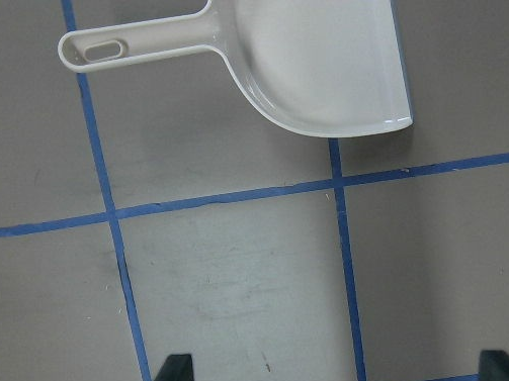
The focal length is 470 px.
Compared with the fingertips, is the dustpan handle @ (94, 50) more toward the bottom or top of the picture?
top

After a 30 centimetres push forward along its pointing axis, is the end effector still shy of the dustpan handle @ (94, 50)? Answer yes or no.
no

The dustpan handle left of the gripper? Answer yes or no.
yes

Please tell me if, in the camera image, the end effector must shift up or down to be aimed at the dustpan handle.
up

